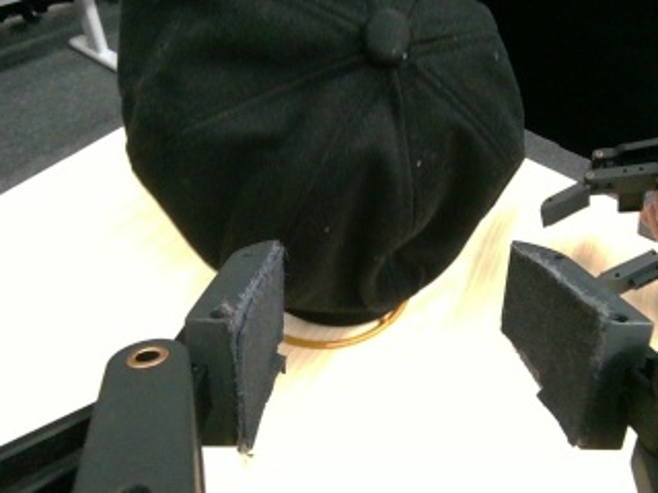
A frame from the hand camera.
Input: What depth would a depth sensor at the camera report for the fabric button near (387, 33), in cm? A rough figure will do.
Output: 16
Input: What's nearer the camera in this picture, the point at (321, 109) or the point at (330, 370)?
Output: point at (321, 109)
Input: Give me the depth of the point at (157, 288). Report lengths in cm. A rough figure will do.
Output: 36
